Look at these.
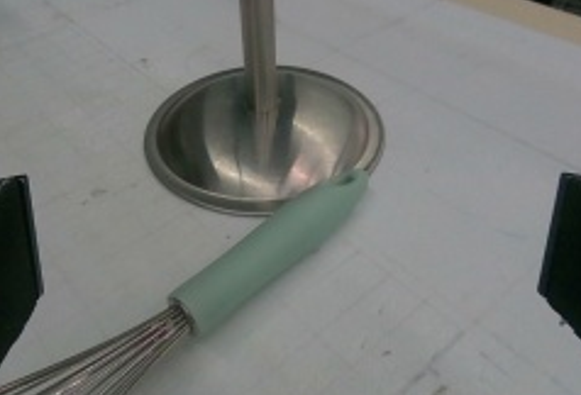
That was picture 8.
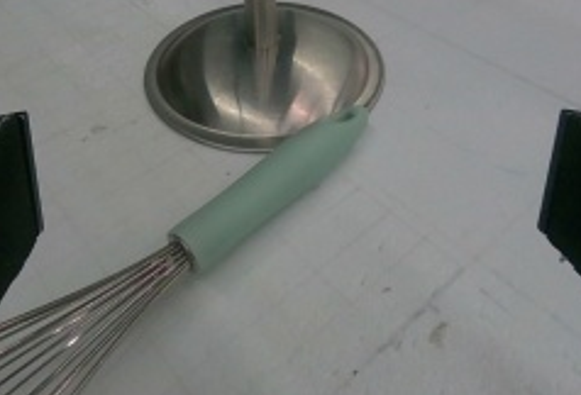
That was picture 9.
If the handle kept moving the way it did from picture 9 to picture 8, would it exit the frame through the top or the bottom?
The bottom.
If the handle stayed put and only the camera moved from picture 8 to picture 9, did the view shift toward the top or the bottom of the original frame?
The bottom.
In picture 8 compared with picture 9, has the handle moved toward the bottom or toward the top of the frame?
Toward the bottom.
